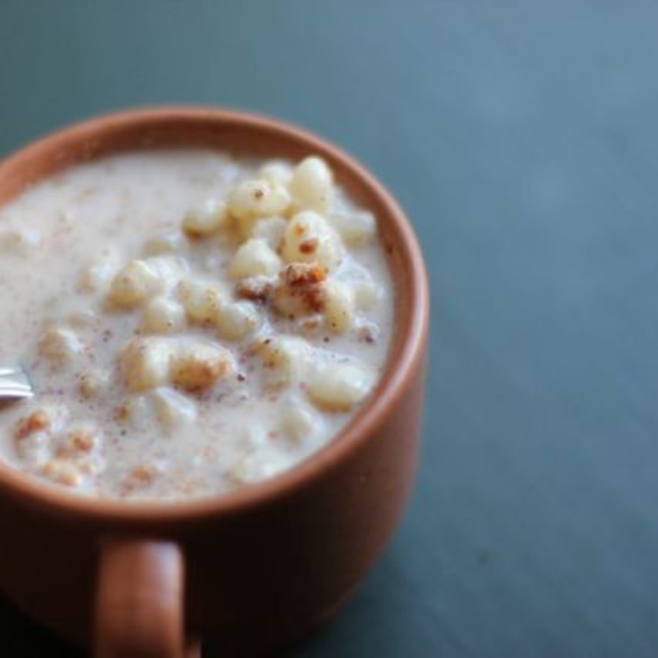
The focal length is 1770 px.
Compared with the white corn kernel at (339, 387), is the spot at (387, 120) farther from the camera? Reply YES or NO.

YES.

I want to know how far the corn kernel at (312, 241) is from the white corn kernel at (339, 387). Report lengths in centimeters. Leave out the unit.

3.2

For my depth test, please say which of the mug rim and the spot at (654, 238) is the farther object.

spot at (654, 238)

